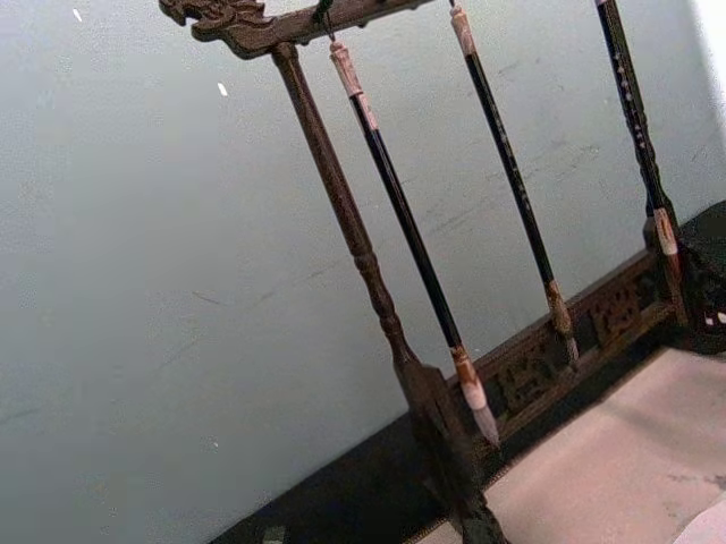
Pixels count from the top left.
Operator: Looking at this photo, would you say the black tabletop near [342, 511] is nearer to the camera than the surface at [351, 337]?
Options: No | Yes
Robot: Yes
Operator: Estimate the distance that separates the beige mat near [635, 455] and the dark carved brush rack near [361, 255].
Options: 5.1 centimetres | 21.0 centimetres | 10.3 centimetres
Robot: 21.0 centimetres
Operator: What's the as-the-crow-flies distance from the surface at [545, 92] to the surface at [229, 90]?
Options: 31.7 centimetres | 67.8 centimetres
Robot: 31.7 centimetres
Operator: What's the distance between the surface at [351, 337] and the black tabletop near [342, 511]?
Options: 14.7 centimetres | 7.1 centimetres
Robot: 14.7 centimetres
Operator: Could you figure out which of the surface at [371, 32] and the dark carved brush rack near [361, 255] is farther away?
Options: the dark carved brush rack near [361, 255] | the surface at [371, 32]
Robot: the surface at [371, 32]
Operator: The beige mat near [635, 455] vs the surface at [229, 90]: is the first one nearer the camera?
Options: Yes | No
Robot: Yes
